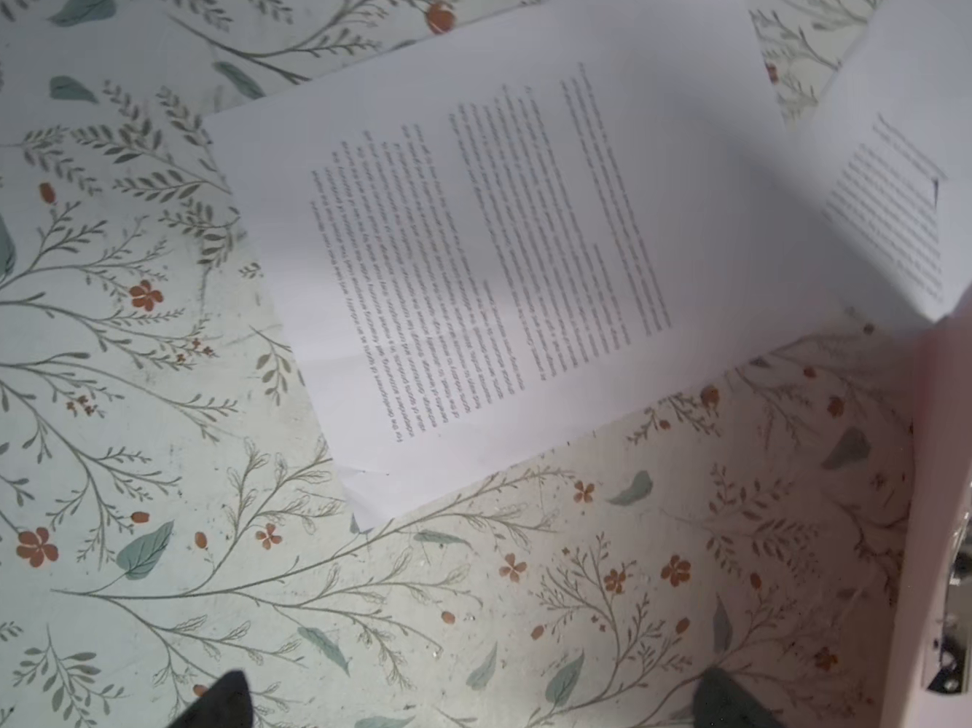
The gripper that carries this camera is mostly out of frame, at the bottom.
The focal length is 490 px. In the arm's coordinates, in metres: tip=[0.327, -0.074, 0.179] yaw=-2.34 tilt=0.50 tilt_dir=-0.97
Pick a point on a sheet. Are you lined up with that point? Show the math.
Sheet: at (536, 245)
Going straight down, the gripper lands at: (432, 528)
Error right in the image ≈ 0.055 m
Error up in the image ≈ 0.141 m
Image right, in the arm's axes = (cos(yaw), sin(yaw)) = (cos(-2.34), sin(-2.34)) = (-0.696, -0.718)
Image up, in the arm's axes = (-sin(yaw), cos(yaw)) = (0.718, -0.696)
Move = error right * image right + error up * image up = 0.055 * (-0.696, -0.718) + 0.141 * (0.718, -0.696) = (0.063, -0.138) m
New position = tip + move = (0.327, -0.074) + (0.063, -0.138) = (0.390, -0.212) m
Length of the move = sqrt(0.063^2 + (-0.138)^2) = 0.152 m
Lined up (within 0.02 m)? 0.152 >= 0.02, so no
